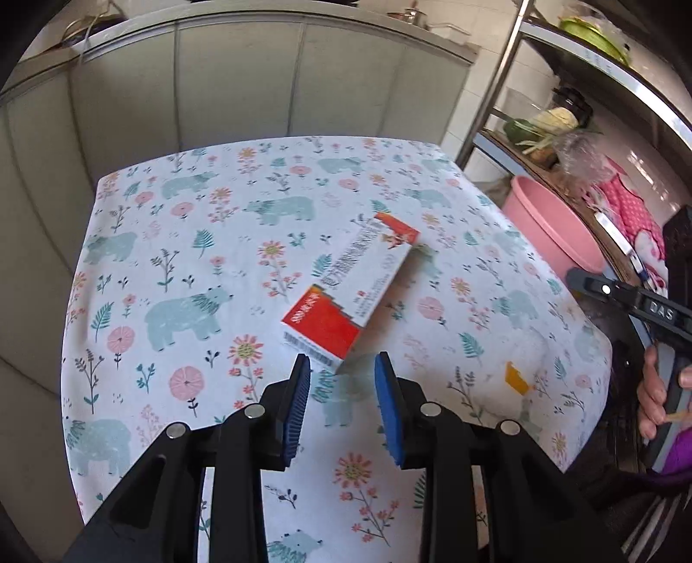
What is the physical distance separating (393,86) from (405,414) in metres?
1.132

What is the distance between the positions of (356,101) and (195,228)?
3.049ft

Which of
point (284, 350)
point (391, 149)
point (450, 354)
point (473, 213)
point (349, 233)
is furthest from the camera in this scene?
point (391, 149)

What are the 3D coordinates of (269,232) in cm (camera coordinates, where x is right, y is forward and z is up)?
(-6.2, 21.3, 5.2)

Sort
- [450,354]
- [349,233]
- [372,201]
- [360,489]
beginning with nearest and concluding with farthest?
[360,489]
[450,354]
[349,233]
[372,201]

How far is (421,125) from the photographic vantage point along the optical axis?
1005 millimetres

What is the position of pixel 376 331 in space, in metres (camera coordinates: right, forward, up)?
(0.022, 0.178, -0.025)

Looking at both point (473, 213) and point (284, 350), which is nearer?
point (284, 350)

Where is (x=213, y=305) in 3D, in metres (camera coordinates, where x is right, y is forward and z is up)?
(-0.088, 0.164, -0.007)

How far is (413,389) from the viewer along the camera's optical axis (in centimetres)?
9.3

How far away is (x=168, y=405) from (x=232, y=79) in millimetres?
901

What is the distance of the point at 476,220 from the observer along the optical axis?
0.299 meters

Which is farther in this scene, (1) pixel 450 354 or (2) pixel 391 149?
(2) pixel 391 149

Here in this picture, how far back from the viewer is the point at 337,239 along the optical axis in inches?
8.82

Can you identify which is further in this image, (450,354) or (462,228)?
(462,228)

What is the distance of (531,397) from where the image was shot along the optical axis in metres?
0.163

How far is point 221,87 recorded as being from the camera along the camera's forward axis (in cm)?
58.2

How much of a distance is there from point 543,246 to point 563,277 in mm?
60

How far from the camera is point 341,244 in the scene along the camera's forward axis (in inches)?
8.71

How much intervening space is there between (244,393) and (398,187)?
274mm

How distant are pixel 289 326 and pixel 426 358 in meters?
0.095

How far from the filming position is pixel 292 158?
29.0 centimetres

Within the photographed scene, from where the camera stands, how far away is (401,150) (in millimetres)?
362
